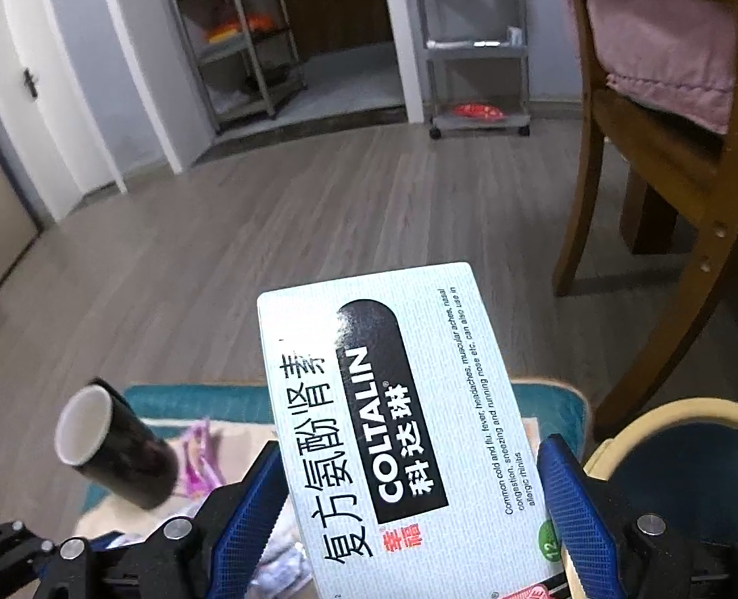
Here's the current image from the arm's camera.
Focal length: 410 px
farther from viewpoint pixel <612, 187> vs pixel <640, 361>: pixel <612, 187>
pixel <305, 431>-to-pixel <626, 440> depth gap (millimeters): 144
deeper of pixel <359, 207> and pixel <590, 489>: pixel <359, 207>
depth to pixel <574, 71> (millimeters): 1188
